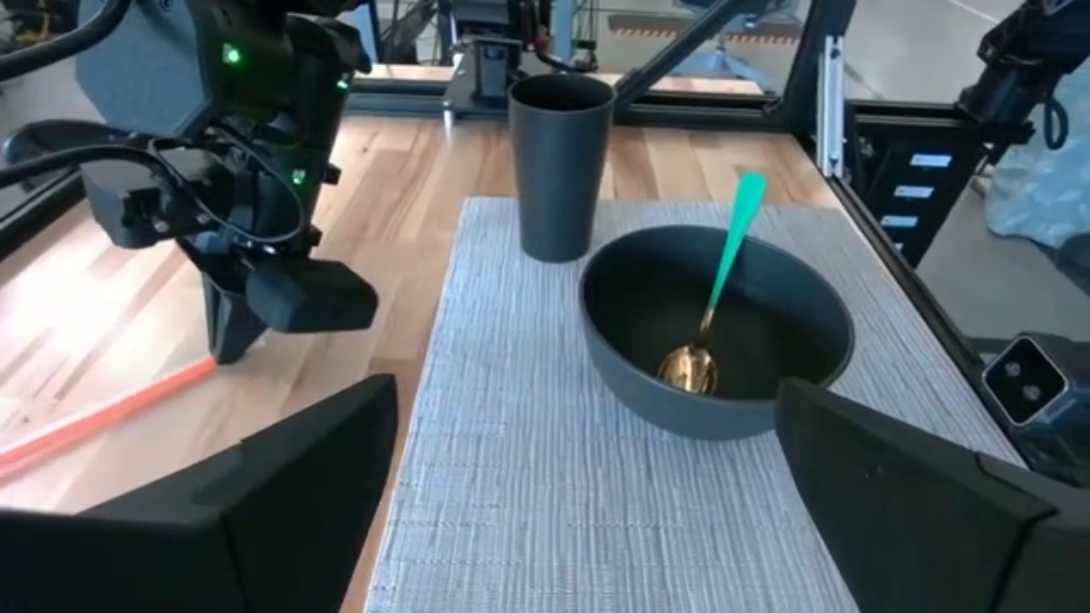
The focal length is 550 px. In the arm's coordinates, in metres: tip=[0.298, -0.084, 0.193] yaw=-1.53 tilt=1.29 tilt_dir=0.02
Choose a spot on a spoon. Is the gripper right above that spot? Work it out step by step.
Spoon: pixel (729, 256)
Spot straight below the gripper: below the image
Offset right in the image ≈ 0.109 m
Offset up in the image ≈ 0.220 m
Image right, in the arm's axes = (cos(yaw), sin(yaw)) = (cos(-1.53), sin(-1.53)) = (0.041, -0.999)
Image up, in the arm's axes = (-sin(yaw), cos(yaw)) = (0.999, 0.041)
Move = offset right * image right + offset up * image up = 0.109 * (0.041, -0.999) + 0.220 * (0.999, 0.041) = (0.224, -0.100) m
Goal = tip + move = (0.298, -0.084) + (0.224, -0.100) = (0.522, -0.184) m
Length of the move = sqrt(0.224^2 + (-0.100)^2) = 0.245 m
Lined up (within 0.02 m)? 0.245 >= 0.02, so no
